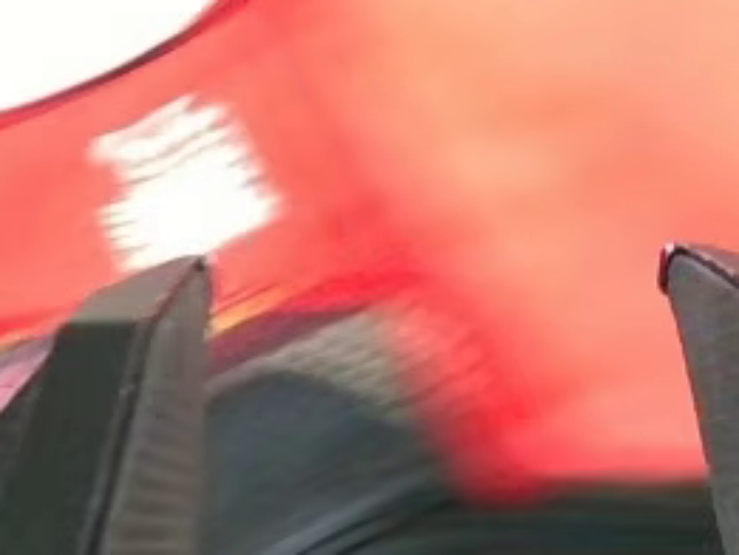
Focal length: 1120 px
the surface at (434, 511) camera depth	0.177 metres.
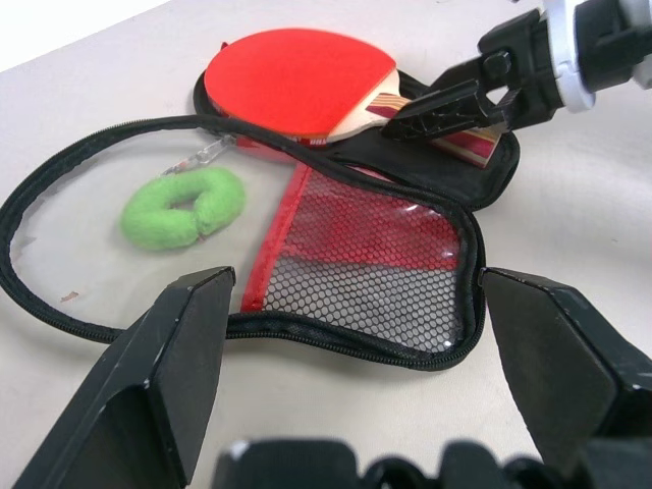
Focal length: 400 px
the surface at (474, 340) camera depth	0.170 metres.
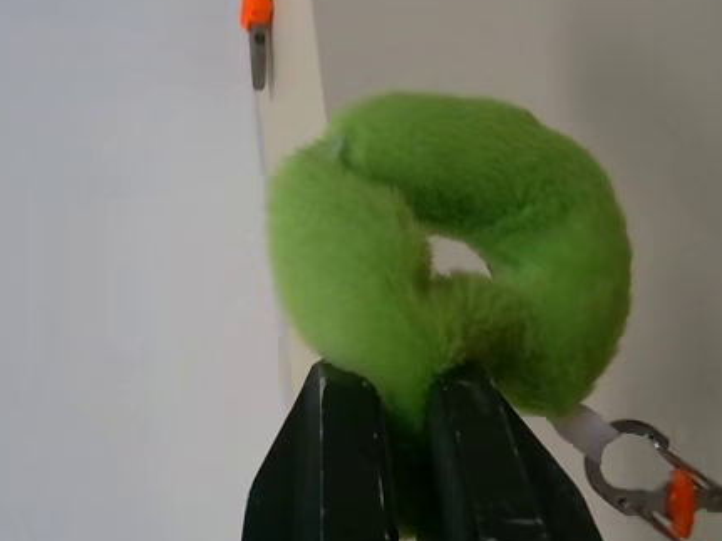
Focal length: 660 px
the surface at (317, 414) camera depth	0.072 metres.
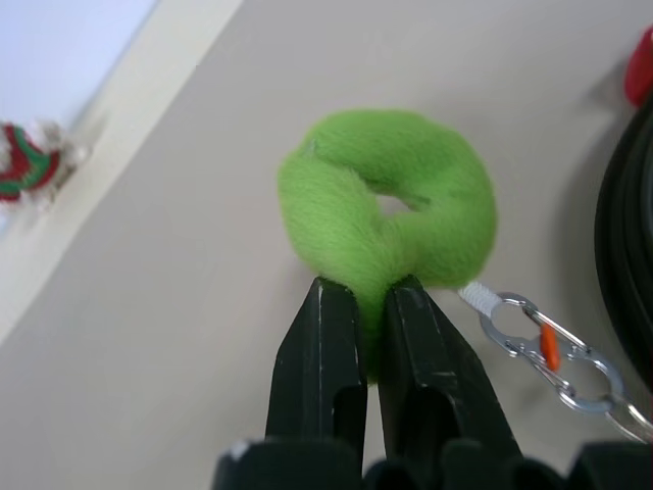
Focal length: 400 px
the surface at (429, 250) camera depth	0.092 metres.
